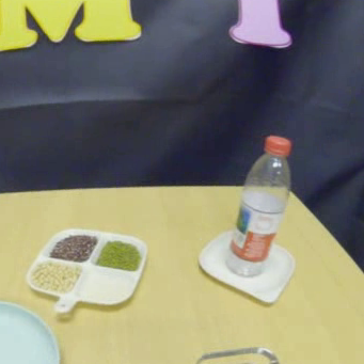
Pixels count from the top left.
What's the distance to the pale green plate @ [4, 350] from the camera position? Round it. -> Roughly 31 centimetres
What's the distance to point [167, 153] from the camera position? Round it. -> Roughly 89 centimetres
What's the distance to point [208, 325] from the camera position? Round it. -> Roughly 39 centimetres
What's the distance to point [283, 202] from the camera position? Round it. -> Roughly 44 centimetres
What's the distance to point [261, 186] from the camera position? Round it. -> Roughly 44 centimetres
